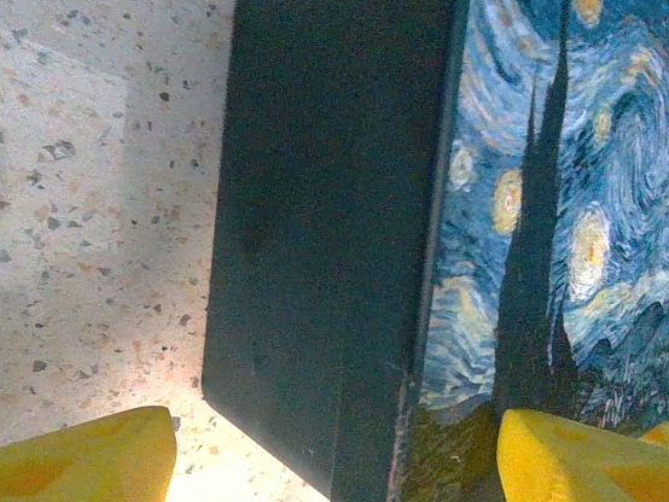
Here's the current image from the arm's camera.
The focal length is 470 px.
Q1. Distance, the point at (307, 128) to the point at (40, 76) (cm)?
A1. Close to 5.8 centimetres.

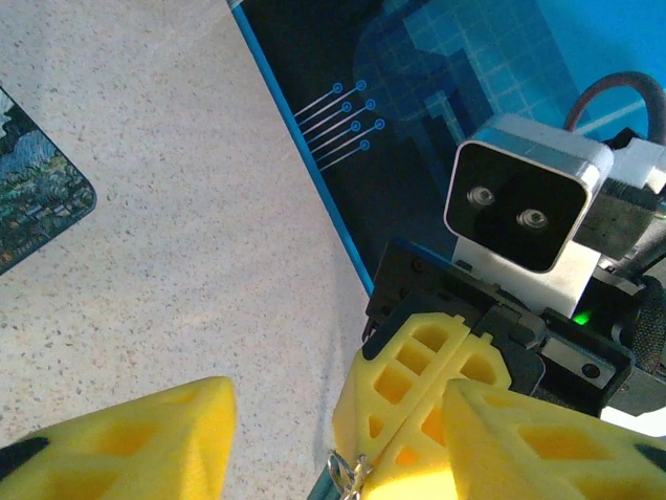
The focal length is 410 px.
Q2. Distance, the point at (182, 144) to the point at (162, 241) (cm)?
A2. Close to 13.2 centimetres.

